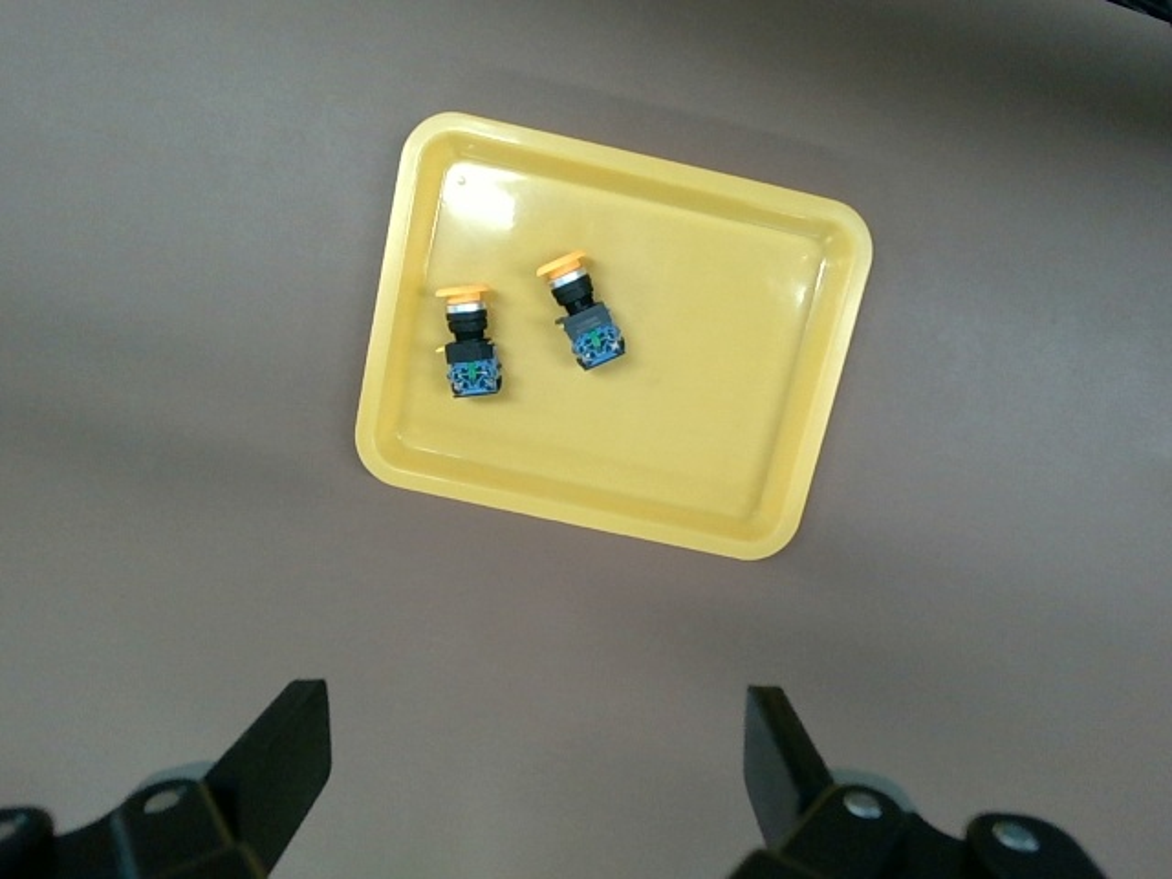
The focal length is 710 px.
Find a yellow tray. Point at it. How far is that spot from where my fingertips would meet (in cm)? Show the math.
Where the fingertips would meet: pixel (543, 700), depth ≈ 16.4 cm
Yellow tray: pixel (729, 279), depth ≈ 52.3 cm
Forward = object depth − fingertip depth = 52.3 − 16.4 = 35.9 cm
Right of the fingertips ≈ 11.3 cm
Down from the fingertips ≈ -18.0 cm
Distance = √(forward² + right² + down²) = √(35.9² + 11.3² + (-18.0)²) = 41.7 cm
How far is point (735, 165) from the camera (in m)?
0.51
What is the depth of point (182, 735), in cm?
58.2
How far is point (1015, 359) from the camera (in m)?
0.53
